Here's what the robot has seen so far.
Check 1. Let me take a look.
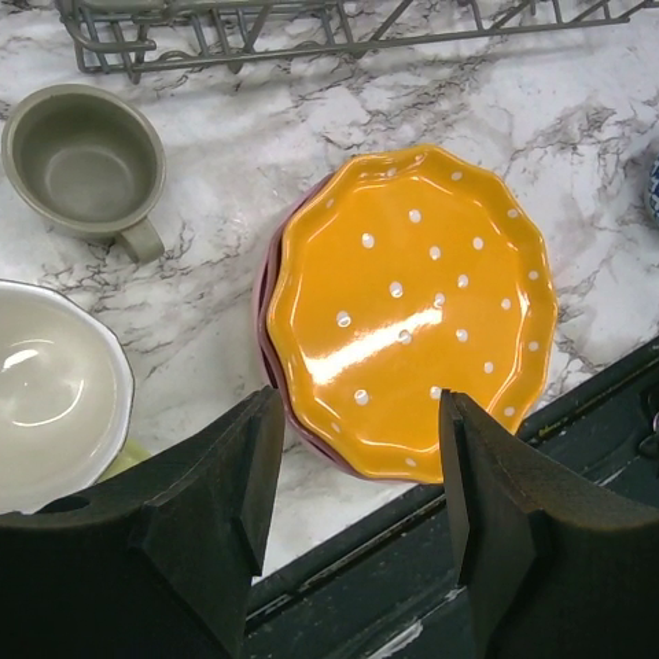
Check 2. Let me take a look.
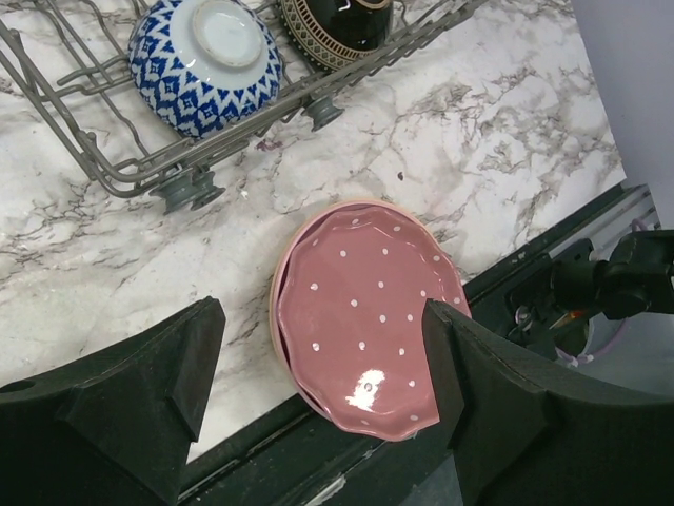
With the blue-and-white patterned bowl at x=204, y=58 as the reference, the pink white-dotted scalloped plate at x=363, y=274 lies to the right in the picture.
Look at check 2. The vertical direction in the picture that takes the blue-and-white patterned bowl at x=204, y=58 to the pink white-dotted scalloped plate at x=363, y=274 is down.
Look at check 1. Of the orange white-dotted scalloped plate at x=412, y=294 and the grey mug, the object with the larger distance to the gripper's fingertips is the grey mug.
